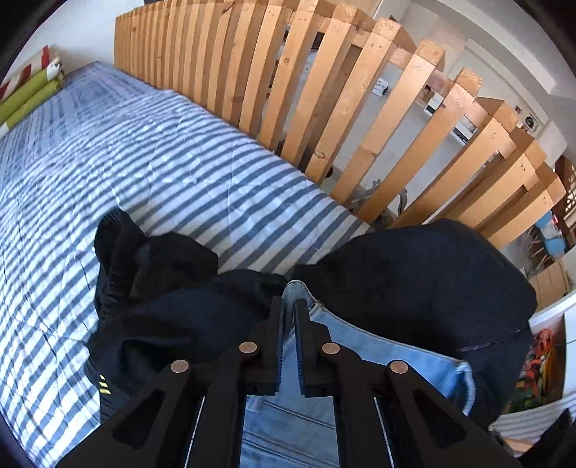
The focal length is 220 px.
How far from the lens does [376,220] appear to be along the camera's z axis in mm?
347

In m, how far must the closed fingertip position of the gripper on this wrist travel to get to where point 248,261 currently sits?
0.119

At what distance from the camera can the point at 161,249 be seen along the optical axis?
0.600ft

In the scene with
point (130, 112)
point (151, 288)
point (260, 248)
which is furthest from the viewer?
point (130, 112)

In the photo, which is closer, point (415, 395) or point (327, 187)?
point (415, 395)

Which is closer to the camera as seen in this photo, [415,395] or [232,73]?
[415,395]

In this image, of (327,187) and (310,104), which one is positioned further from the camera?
(327,187)

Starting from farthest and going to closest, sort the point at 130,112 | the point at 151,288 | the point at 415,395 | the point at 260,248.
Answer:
1. the point at 130,112
2. the point at 260,248
3. the point at 151,288
4. the point at 415,395

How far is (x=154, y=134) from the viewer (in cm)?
30.3

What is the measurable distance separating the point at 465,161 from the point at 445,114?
68mm

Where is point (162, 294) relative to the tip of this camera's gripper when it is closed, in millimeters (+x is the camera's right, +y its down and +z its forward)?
(-105, 8, 30)

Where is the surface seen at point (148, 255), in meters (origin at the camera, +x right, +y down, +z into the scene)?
(-0.128, 0.010, 0.174)

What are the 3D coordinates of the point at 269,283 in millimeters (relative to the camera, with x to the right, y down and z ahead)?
(-17, 33, 185)

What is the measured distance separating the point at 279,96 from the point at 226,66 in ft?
0.516

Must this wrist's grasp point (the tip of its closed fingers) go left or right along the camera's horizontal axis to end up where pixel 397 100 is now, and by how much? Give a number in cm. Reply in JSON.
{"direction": "right", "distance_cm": 12.8}

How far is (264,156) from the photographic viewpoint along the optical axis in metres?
0.332

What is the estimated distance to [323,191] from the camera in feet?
1.101

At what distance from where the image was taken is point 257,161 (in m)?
0.321

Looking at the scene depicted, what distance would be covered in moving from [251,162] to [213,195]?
0.288 feet

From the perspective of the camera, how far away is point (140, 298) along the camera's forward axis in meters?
0.154

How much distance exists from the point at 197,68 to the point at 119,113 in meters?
0.200

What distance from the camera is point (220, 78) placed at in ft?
1.109

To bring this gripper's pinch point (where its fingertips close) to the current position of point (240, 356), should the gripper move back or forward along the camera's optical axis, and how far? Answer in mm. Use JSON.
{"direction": "back", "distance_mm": 61}

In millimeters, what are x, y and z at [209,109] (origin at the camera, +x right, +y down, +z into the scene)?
(-177, -300, 409)

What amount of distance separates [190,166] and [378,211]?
0.296 m

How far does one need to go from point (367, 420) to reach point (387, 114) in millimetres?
289

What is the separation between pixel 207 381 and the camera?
0.203 ft
